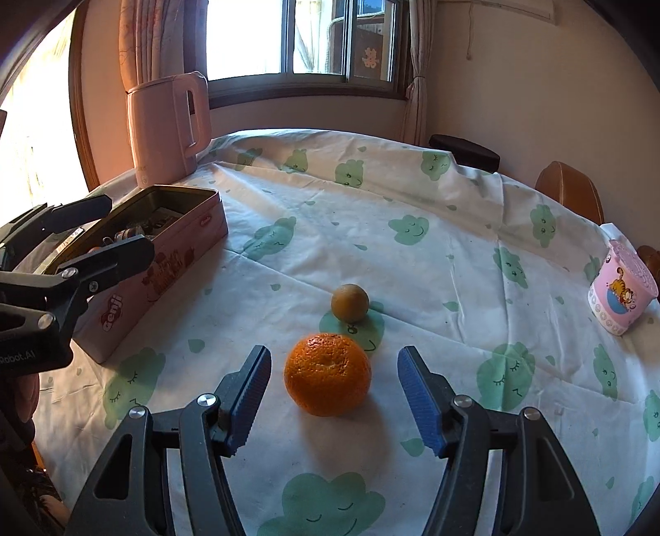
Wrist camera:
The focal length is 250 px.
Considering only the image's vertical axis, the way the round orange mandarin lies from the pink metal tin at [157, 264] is down.
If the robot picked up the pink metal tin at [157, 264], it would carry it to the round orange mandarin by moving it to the right in the frame.
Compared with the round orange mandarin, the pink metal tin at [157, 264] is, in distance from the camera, farther.
